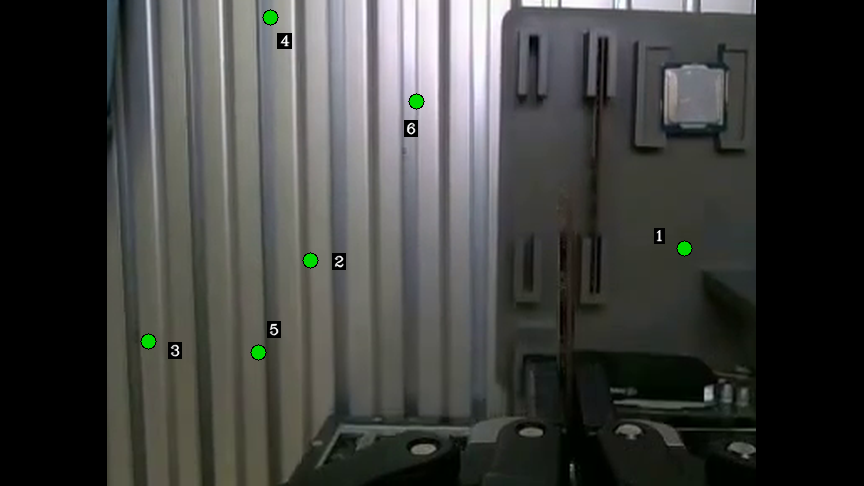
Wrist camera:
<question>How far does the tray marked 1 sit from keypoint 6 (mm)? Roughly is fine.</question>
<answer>171</answer>
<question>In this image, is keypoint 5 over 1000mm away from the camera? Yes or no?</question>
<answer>no</answer>
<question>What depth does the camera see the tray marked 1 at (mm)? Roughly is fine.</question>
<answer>358</answer>
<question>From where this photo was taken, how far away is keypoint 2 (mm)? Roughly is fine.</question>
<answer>389</answer>
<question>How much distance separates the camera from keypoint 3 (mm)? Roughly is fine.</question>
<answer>405</answer>
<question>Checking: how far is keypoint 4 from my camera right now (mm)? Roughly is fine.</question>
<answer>370</answer>
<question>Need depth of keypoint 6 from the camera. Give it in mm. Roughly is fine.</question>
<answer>369</answer>
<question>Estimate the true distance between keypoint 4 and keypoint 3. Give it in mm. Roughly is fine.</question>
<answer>197</answer>
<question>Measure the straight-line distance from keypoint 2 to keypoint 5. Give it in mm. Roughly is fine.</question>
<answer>62</answer>
